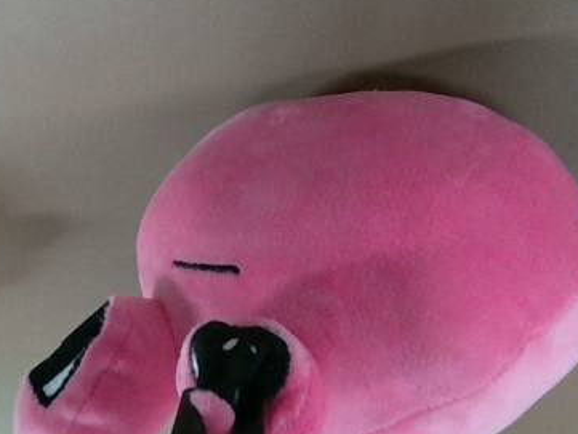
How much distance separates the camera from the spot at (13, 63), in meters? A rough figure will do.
Roughly 0.36 meters from the viewpoint.

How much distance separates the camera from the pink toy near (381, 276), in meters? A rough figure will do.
Roughly 0.18 meters from the viewpoint.

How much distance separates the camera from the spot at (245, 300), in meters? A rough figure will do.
Roughly 0.18 meters from the viewpoint.

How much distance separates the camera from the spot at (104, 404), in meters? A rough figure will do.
Roughly 0.16 meters from the viewpoint.

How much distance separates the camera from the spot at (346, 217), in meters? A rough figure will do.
Roughly 0.19 meters from the viewpoint.

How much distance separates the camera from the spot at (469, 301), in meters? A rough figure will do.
Roughly 0.18 meters from the viewpoint.

